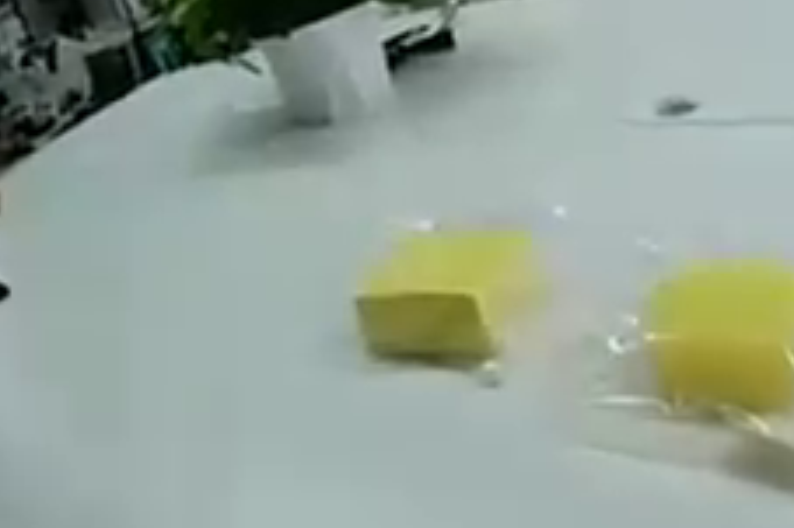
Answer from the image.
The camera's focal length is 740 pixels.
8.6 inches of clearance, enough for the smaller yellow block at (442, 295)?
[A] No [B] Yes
B
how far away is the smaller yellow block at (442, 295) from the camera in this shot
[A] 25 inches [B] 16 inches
B
